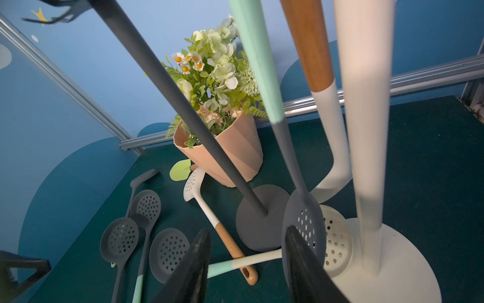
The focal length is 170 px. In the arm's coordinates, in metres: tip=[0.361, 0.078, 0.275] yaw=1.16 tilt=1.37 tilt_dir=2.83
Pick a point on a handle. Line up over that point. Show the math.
Handle: pixel (249, 272)
Spot straight below the gripper: below the image
Error right in the image ≈ -0.092 m
Error up in the image ≈ 0.056 m
Image right, in the arm's axes = (cos(yaw), sin(yaw)) = (cos(1.16), sin(1.16)) = (0.399, 0.917)
Image up, in the arm's axes = (-sin(yaw), cos(yaw)) = (-0.917, 0.399)
Move = error right * image right + error up * image up = -0.092 * (0.399, 0.917) + 0.056 * (-0.917, 0.399) = (-0.088, -0.062) m
Goal = tip + move = (0.361, 0.078) + (-0.088, -0.062) = (0.273, 0.016) m
Distance to move = sqrt((-0.088)^2 + (-0.062)^2) = 0.108 m
Lined up before the move (within 0.02 m)? 0.108 >= 0.02, so no
